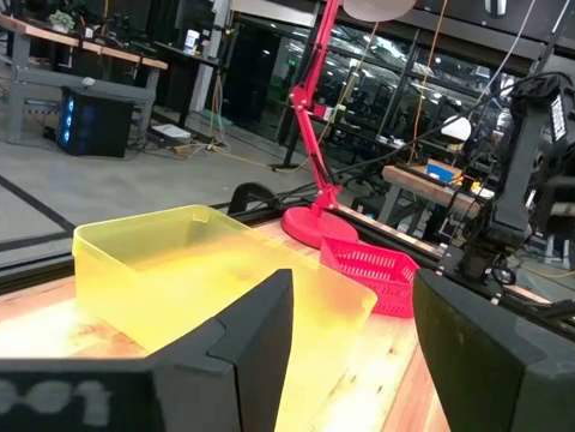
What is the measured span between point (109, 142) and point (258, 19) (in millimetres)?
2230

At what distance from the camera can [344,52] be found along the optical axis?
3785 mm

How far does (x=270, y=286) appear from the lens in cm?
9.3

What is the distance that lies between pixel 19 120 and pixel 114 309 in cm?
306.7

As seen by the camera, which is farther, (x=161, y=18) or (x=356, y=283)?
(x=161, y=18)

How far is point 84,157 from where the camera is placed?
2967mm

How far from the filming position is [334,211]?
0.82 meters

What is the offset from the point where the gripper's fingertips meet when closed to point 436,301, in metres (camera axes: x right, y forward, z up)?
(0.015, -0.023, 0.001)

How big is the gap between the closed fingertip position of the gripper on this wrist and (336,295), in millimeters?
330

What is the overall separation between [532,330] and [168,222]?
426 millimetres

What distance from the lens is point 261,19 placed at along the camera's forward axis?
168.09 inches

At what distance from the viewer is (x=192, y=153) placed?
3945 mm

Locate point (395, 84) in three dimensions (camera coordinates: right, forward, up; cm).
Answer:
(104.5, 365.7, 126.0)

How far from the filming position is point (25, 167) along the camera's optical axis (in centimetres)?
249.8

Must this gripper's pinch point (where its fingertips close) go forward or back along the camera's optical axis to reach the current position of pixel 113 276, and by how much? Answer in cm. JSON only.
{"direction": "forward", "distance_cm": 21.9}

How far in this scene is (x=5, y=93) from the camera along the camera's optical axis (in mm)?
2970

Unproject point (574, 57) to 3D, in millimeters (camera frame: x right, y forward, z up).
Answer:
(2391, 3026, 1327)

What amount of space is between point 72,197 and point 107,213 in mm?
235

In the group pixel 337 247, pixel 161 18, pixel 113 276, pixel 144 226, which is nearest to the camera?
pixel 113 276

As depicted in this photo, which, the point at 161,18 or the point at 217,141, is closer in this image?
the point at 161,18

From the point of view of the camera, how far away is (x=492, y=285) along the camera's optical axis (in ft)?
2.22

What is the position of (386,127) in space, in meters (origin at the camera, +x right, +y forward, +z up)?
(0.863, 3.319, 0.765)

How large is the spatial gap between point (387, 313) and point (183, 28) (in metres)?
3.70

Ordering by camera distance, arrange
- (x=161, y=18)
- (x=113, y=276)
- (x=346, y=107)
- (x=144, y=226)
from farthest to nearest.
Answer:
(x=346, y=107) → (x=161, y=18) → (x=144, y=226) → (x=113, y=276)

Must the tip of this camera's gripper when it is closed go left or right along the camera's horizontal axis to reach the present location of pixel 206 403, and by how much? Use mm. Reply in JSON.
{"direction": "left", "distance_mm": 29}

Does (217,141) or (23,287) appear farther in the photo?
(217,141)

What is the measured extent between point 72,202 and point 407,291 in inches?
87.11
